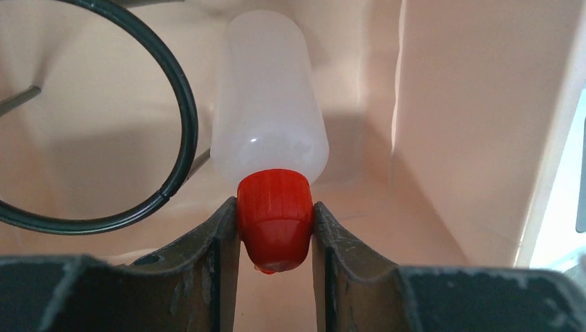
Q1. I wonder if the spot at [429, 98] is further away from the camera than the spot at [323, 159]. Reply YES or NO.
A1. YES

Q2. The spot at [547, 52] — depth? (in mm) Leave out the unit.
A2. 127

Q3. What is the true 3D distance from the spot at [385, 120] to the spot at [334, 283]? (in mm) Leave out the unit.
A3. 204

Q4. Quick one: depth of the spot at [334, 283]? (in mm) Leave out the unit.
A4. 68

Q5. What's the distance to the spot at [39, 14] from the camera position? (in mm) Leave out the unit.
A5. 178

